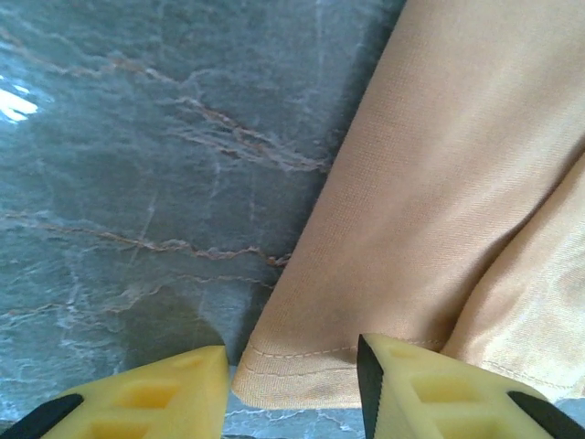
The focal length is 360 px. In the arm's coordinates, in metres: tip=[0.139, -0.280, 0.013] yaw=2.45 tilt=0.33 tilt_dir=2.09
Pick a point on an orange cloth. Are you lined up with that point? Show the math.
Orange cloth: at (448, 215)
Going straight down, the gripper lands at: (292, 352)
Gap right in the image ≈ 0.041 m
Gap up in the image ≈ 0.034 m
Image right, in the arm's axes = (cos(yaw), sin(yaw)) = (cos(2.45), sin(2.45)) = (-0.770, 0.638)
Image up, in the arm's axes = (-sin(yaw), cos(yaw)) = (-0.638, -0.770)
Move = gap right * image right + gap up * image up = 0.041 * (-0.770, 0.638) + 0.034 * (-0.638, -0.770) = (-0.053, 0.000) m
Goal = tip + move = (0.139, -0.280) + (-0.053, 0.000) = (0.086, -0.280) m
Length of the move = sqrt((-0.053)^2 + 0.000^2) = 0.053 m
Lined up (within 0.02 m)? 0.053 >= 0.02, so no
